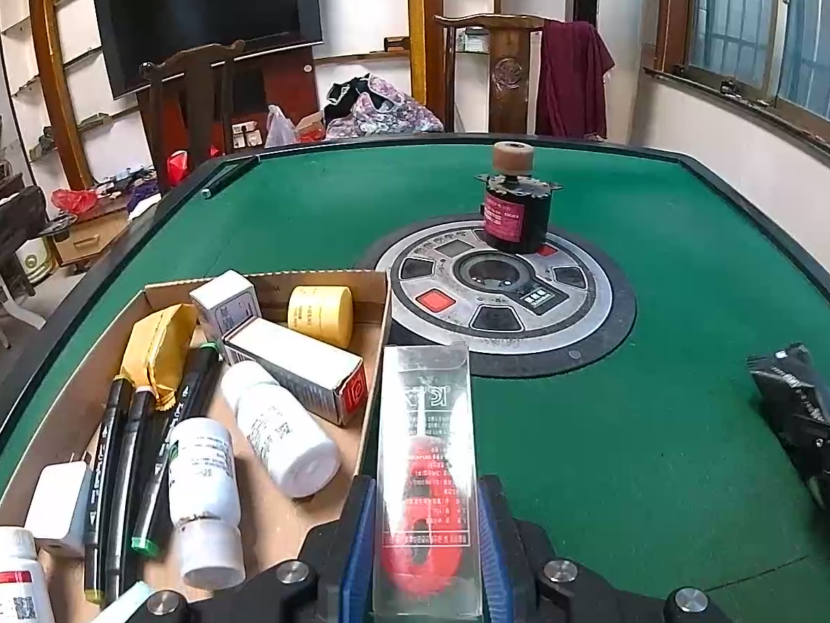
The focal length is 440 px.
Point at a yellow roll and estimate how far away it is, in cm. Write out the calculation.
Pixel: (320, 315)
Endpoints: (286, 317), (353, 317)
Span in the image = 353 − 286 = 67 px
Actual span ≈ 4.0 cm
Distance from the camera = focal length × actual span ÷ span in the image = 440 × 4.0 ÷ 67 = 26.3 cm
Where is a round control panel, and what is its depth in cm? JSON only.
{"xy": [503, 295], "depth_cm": 31.9}
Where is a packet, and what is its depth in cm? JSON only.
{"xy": [796, 387], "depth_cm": 19.9}
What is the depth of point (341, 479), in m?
0.210
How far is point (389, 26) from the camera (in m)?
1.641
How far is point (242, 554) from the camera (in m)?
0.163
